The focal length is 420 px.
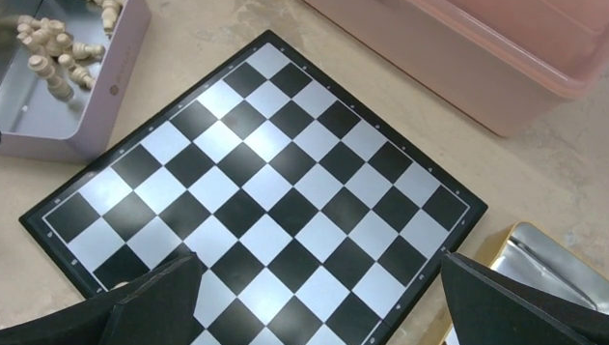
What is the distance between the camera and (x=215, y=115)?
0.39 m

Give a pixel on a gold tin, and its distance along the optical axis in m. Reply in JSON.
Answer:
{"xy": [538, 275], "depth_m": 0.356}

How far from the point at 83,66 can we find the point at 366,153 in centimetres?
29.5

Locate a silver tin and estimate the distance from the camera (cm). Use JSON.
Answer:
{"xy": [109, 64], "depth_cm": 38.1}

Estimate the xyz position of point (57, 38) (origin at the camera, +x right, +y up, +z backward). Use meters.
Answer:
(-0.234, 0.128, -0.404)

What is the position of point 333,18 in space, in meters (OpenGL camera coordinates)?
(0.032, 0.168, -0.451)

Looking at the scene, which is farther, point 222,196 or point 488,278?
point 222,196

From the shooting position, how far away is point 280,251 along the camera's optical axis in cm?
34.9

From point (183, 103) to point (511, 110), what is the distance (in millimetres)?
303

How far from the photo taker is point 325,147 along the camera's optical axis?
387mm

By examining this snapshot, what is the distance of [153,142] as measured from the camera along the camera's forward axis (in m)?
0.38

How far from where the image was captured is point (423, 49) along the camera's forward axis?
1.264 feet

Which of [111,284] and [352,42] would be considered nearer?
[111,284]

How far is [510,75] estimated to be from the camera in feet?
1.10

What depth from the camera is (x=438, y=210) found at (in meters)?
0.37

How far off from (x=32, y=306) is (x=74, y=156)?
0.406 ft

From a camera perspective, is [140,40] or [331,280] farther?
[140,40]

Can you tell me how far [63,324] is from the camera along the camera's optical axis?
81mm

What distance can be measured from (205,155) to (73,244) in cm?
12.5
